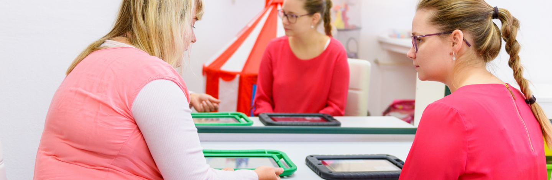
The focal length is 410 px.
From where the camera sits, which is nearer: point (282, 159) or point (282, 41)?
point (282, 159)

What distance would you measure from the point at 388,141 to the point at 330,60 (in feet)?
1.50

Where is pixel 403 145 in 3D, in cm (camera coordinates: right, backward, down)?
(40, -129, 17)

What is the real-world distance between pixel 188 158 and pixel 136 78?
5.7 inches

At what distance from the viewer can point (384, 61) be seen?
1.62 meters

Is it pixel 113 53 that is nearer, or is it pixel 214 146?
pixel 113 53

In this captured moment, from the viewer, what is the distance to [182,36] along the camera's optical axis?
0.77 meters

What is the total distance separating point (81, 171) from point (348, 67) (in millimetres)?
1198

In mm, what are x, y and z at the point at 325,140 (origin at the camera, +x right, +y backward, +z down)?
(156, -1303, 159)

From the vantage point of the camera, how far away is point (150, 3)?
727 mm

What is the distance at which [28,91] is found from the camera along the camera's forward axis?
4.02 feet

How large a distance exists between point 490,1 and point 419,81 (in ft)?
1.32

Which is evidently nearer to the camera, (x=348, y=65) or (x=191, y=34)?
(x=191, y=34)

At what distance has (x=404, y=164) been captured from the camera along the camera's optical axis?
0.75 m

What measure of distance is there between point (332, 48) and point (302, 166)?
2.49ft

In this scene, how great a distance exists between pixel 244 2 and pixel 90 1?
1.69ft

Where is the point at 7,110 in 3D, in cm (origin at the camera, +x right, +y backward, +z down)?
(-79, -121, 6)

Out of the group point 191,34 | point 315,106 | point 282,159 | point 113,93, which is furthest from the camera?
point 315,106

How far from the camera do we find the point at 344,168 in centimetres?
96

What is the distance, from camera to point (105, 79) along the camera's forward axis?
64 centimetres

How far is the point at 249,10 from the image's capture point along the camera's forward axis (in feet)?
4.98

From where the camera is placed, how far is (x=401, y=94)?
1.64 m

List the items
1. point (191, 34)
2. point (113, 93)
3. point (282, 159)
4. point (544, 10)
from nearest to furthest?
point (113, 93), point (191, 34), point (282, 159), point (544, 10)
